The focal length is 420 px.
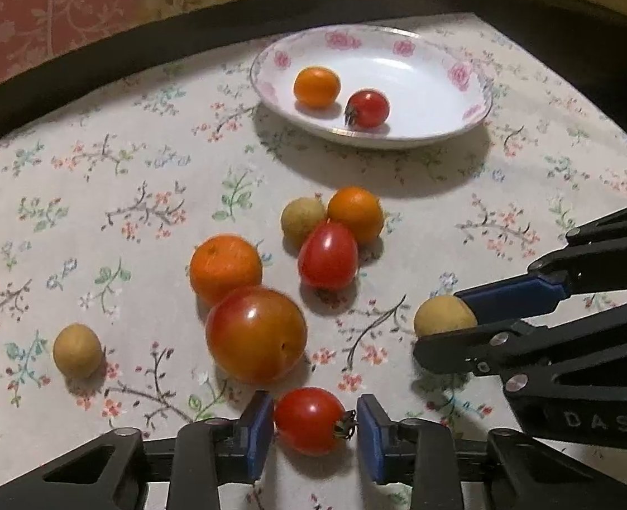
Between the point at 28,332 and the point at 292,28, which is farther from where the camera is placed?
the point at 292,28

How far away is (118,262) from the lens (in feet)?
0.73

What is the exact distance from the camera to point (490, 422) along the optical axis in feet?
0.56

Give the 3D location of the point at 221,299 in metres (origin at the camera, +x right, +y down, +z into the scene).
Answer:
(-0.042, 0.020, 0.186)

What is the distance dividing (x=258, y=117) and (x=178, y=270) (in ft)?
0.48

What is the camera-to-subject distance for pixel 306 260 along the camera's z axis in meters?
0.20

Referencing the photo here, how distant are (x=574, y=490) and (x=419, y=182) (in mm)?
227

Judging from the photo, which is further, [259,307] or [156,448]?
[259,307]

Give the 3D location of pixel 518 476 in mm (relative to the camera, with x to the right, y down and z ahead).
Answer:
(41, 43, 67)

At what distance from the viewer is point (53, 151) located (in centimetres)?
29.1

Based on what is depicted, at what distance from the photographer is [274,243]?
0.23m

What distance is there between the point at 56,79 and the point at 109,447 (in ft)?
1.24

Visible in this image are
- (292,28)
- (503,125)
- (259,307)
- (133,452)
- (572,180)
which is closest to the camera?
(133,452)

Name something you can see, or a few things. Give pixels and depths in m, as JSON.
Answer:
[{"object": "small red tomato", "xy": [311, 420], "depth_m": 0.138}, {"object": "desk", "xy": [570, 114], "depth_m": 0.331}, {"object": "plate", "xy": [436, 137], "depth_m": 0.241}]

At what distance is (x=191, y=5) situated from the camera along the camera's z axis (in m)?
0.33

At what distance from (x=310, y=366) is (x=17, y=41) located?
1.267 feet

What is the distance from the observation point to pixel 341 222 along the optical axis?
215 mm

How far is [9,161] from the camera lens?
11.28 inches
